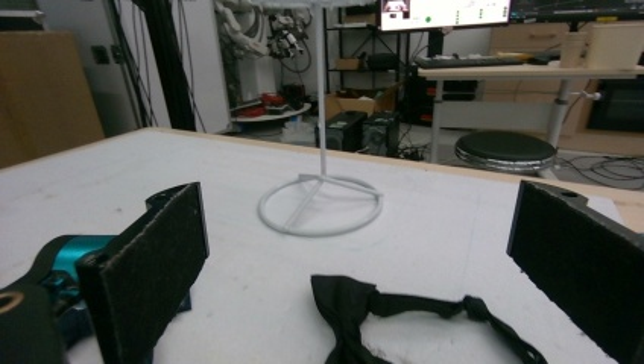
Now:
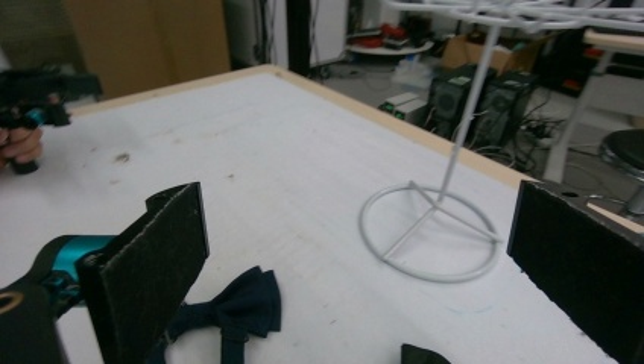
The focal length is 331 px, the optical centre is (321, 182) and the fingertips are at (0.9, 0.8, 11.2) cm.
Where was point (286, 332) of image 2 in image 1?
[198, 309]
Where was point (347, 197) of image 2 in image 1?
[243, 199]
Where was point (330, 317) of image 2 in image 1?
[241, 285]
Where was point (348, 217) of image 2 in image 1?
[247, 212]
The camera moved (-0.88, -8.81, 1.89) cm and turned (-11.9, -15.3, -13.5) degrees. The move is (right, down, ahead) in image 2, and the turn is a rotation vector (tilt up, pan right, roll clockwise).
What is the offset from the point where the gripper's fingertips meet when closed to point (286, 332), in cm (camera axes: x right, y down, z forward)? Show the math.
Match in image 1: (198, 309)
Lens distortion: small
Corrected for the turn = (198, 309) rotated by (11.9, 15.3, 13.5) degrees = (279, 211)
Shift in y = 211 - 332 = -121 px
Pixels from centre = 211 - 182 = 29 px
Depth = (focal length · move down - pixels from centre · move ahead) / shift = (331 · (-8.81) - 29 · 1.89) / (-121) = (-2916.11 - 54.81) / (-121) = -2970.92 / (-121) = 24.6 cm
Right of the camera = (x - centre x) · depth / focal length = (286 - 321) · 24.6 / 331 = -2.6 cm
Down from the camera = (y - centre y) · depth / focal length = (332 - 182) · 24.6 / 331 = 11.1 cm
From the fingertips = (right, down, depth) - fingertips = (-2.6, 11.1, 24.6) - (0.9, 0.8, 11.2) = (-3.5, 10.3, 13.4) cm
Between the fingers? no
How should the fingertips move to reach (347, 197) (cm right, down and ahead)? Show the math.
Match in image 1: (243, 199)
Lens distortion: small
Corrected for the turn = (243, 199) rotated by (11.9, 15.3, 13.5) degrees = (338, 122)
Shift in y = 122 - 197 = -75 px
Pixels from centre = 122 - 182 = -60 px
Depth = (focal length · move down - pixels from centre · move ahead) / shift = (331 · (-8.81) - (-60) · 1.89) / (-75) = (-2916.11 - (-113.4)) / (-75) = -2802.71 / (-75) = 37.4 cm
Right of the camera = (x - centre x) · depth / focal length = (347 - 321) · 37.4 / 331 = 2.9 cm
Down from the camera = (y - centre y) · depth / focal length = (197 - 182) · 37.4 / 331 = 1.7 cm
From the fingertips = (right, down, depth) - fingertips = (2.9, 1.7, 37.4) - (0.9, 0.8, 11.2) = (2.0, 0.9, 26.2) cm
Between the fingers? no
